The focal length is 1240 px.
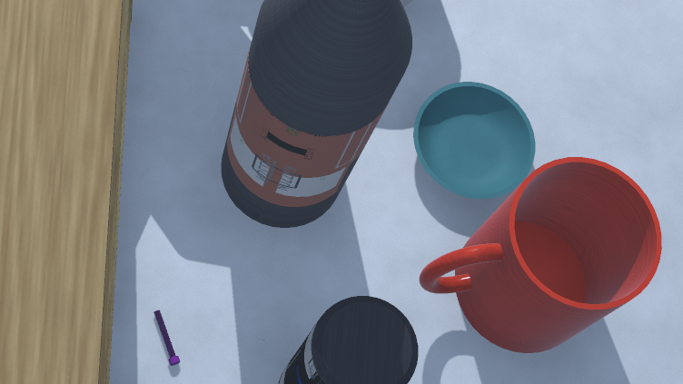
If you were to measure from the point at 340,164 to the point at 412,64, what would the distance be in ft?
0.542

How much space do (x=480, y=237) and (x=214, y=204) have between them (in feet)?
0.531

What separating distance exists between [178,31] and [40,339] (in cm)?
55.6

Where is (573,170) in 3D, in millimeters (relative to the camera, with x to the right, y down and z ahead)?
(130, -12, 693)

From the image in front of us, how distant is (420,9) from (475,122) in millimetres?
87

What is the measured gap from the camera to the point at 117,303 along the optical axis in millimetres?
719

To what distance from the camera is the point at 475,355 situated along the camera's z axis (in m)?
0.748

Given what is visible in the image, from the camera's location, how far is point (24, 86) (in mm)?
262

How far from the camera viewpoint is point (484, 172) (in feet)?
2.576

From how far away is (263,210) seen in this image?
729mm

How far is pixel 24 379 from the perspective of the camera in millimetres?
242

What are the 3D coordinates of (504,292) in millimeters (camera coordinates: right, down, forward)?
(91, 56, 689)

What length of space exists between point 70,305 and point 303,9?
324 millimetres

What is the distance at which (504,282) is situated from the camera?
2.238ft

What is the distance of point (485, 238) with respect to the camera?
2.312 feet

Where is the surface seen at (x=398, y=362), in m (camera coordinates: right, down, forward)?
(0.027, 0.083, 0.599)

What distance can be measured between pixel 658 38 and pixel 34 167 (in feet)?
2.170

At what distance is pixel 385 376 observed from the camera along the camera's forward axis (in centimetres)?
59.5
